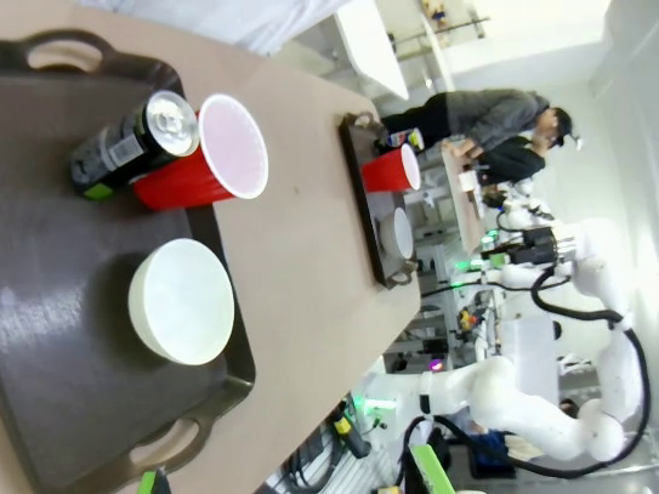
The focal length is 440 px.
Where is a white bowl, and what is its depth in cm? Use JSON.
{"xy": [180, 296], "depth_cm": 37.9}
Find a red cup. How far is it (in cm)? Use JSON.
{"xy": [226, 169], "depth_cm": 38.0}
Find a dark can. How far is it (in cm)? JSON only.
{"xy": [153, 136], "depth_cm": 28.8}
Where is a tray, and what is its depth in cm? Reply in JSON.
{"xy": [47, 257], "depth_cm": 32.5}
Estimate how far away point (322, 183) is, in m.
0.77
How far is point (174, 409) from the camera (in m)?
0.42
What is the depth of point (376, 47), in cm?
142.0
